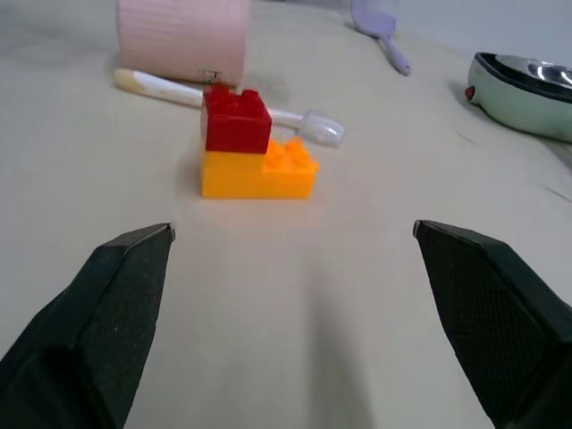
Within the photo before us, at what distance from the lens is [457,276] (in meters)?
0.080

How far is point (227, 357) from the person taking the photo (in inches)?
4.87

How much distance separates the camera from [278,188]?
0.669 ft

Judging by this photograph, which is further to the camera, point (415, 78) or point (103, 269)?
point (415, 78)

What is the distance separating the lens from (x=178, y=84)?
27.1 centimetres

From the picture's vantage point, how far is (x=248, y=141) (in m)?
0.182

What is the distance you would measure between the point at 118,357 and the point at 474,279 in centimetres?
7.2

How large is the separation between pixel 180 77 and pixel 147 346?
267 mm

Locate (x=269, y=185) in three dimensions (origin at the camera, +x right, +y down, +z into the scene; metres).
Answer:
(-0.007, -0.016, 0.201)

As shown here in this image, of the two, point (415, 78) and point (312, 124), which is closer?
point (312, 124)

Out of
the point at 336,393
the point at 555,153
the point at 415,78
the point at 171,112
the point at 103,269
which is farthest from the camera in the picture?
the point at 415,78

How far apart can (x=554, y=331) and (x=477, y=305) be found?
0.055 ft

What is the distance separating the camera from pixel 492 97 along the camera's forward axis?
15.33 inches

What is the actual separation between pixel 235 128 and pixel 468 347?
0.139 metres

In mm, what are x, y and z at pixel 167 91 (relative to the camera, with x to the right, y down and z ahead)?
(-88, -93, 269)

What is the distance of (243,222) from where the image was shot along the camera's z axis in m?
0.187

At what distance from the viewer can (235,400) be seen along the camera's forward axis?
113mm

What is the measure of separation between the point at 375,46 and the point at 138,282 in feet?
1.990

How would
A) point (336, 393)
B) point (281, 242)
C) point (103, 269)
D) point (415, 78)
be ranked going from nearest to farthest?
point (103, 269)
point (336, 393)
point (281, 242)
point (415, 78)

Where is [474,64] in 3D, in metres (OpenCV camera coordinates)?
(0.237, -0.183, 0.432)

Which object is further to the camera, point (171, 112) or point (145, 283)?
point (171, 112)

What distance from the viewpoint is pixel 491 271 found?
0.068 metres
